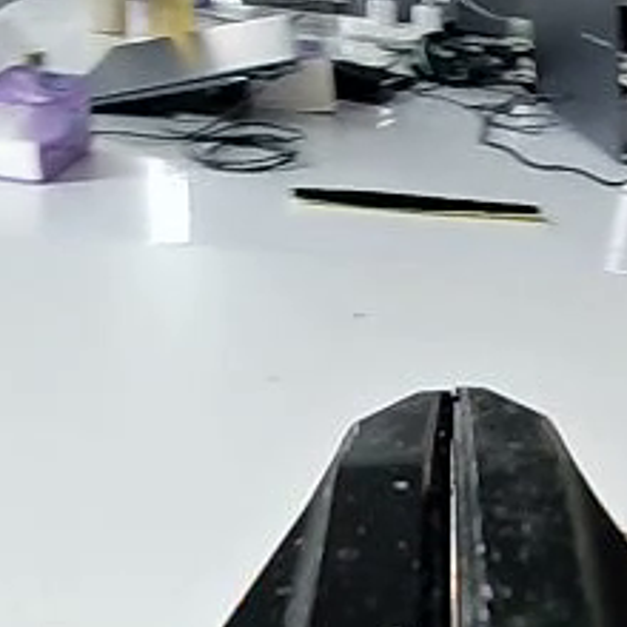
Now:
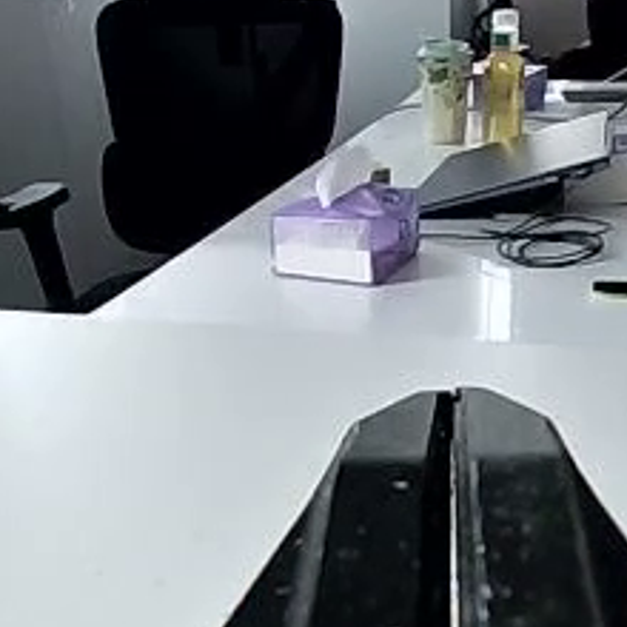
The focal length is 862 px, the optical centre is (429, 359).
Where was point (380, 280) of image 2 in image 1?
[49, 177]
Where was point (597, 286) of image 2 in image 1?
[295, 193]
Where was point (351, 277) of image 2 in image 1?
[12, 173]
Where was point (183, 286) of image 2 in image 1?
out of view
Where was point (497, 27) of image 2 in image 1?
out of view
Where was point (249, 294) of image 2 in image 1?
out of view
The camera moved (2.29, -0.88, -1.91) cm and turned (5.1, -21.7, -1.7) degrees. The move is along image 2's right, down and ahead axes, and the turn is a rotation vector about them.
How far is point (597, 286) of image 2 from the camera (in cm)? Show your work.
Match in image 1: (295, 193)
Lens distortion: small
Without the rotation = (295, 193) rotated by (-5.1, 21.7, 1.7) degrees = (630, 272)
Shift in x = 630 - 597 = 33 px
Pixels from centre = 630 - 429 = 201 px
Depth = (focal length * move right - pixels from centre * move ahead) / shift = (862 * 2.29 - 201 * (-1.91)) / 33 = (1973.98 - (-383.91)) / 33 = 2357.89 / 33 = 71.5 cm
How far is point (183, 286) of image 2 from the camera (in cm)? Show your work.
Match in image 1: out of view, so can't triangulate
Depth ≈ 71.2 cm
